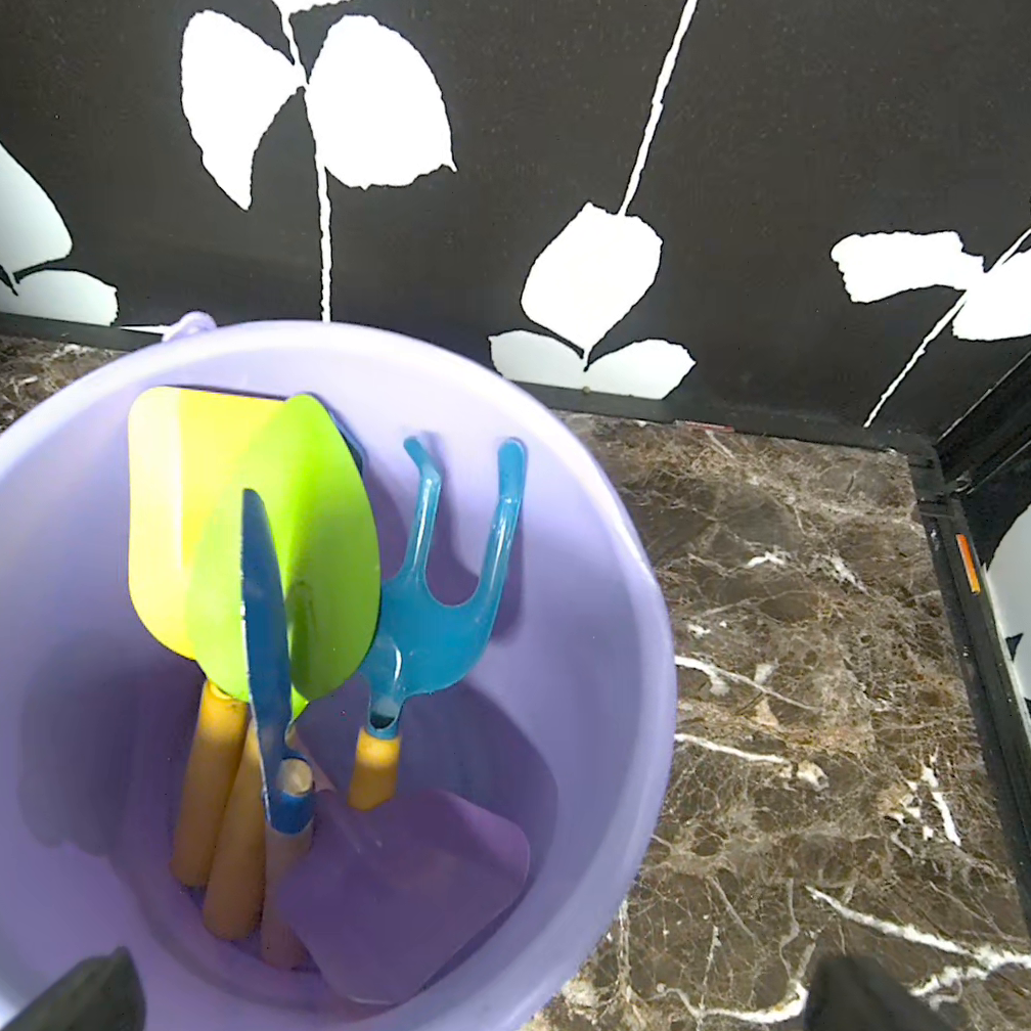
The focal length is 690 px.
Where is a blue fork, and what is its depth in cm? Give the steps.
Position in the image: (431, 639)
Edge pixels: (380, 613), (490, 634)
Size in pixels = √((490 - 380)² + (634 - 613)²) = 112 px
Real size ≈ 4.4 cm
Distance = focal length · real size / size in pixels = 690 · 4.4 / 112 = 27.1 cm
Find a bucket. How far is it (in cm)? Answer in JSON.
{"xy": [21, 716], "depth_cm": 20.9}
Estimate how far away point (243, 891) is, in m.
0.278
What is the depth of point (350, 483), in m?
0.250
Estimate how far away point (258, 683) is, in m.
0.211
